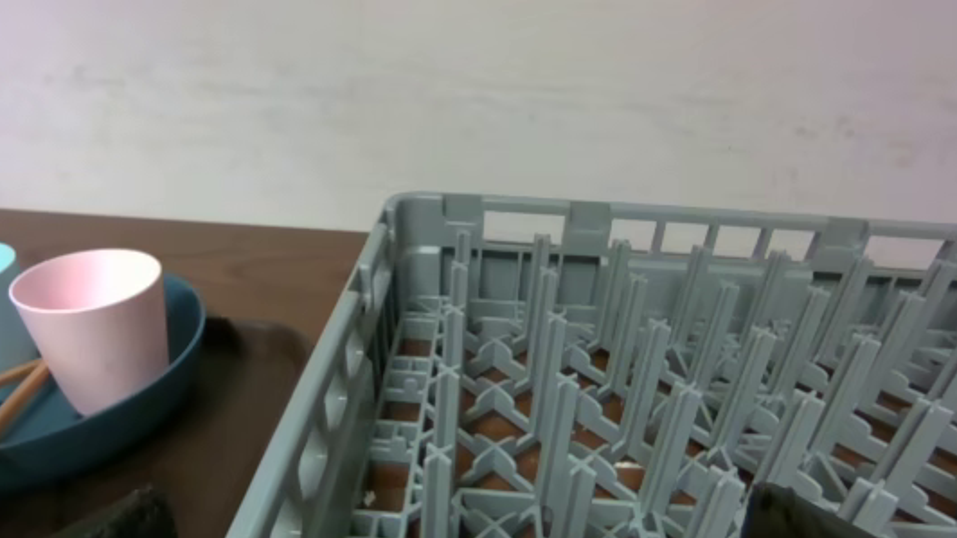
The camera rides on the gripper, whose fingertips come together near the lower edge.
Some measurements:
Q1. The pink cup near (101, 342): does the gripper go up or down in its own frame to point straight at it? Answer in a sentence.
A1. In the gripper's own frame, pointing straight at the pink cup near (101, 342) requires the gripper to move down.

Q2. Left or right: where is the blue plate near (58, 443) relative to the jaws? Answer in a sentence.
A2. I'm going with left.

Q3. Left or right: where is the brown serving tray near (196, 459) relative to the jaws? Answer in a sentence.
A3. I'm going with left.

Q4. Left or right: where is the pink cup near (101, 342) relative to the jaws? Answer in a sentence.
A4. I'm going with left.

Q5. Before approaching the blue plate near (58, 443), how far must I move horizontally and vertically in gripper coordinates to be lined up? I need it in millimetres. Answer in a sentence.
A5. The gripper should go 189 mm left and 99 mm down.

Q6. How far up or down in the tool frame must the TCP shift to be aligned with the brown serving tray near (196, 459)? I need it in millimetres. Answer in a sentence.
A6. Move the gripper 136 mm down.

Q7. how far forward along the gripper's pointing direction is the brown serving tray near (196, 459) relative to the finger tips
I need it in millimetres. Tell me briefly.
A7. 193 mm in the pointing direction.

